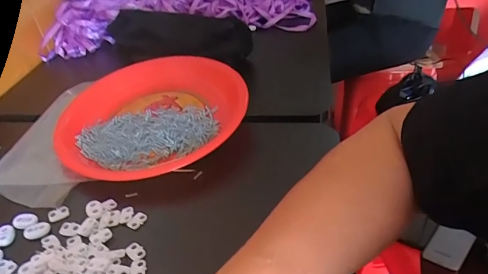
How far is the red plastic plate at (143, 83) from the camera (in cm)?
48.5
